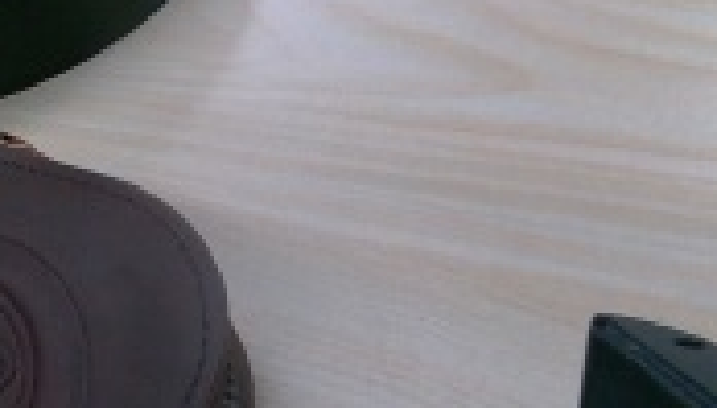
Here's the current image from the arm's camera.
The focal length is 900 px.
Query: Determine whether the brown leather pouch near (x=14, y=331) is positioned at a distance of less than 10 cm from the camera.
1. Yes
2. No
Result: 2
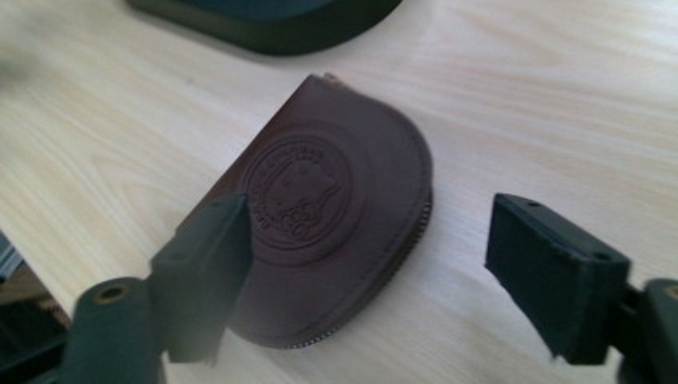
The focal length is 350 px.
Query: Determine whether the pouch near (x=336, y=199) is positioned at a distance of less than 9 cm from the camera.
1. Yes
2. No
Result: 2
